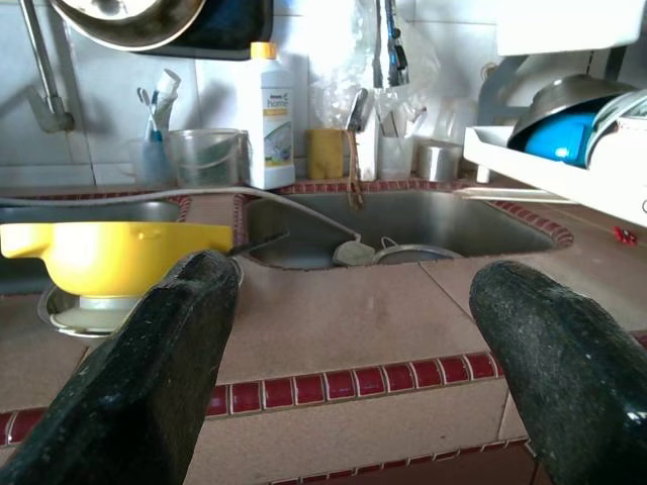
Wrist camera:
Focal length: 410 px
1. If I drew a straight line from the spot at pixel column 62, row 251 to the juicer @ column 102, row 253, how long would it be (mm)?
26 millimetres
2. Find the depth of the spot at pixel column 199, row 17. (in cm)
61.4 centimetres
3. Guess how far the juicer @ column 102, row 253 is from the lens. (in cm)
25.5 centimetres
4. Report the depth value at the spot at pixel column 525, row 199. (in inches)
24.0 inches
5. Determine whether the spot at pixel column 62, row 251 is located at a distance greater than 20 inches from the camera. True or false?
false
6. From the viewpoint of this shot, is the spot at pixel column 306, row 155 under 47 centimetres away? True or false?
false
